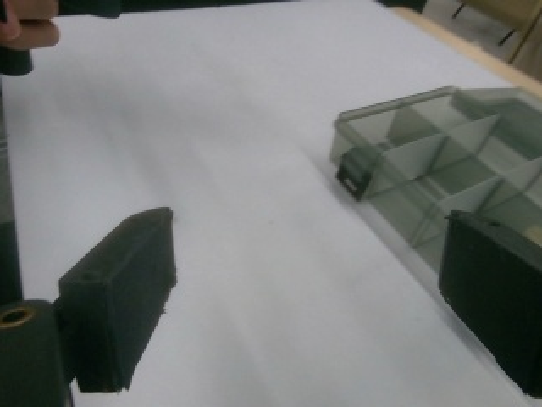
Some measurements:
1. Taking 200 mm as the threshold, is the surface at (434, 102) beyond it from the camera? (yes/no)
Yes.
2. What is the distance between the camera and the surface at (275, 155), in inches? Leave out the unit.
11.4
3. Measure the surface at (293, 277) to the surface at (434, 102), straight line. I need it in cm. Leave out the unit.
20.5
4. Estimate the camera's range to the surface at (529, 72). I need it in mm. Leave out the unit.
1511
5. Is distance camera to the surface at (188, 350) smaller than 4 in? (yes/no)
No.
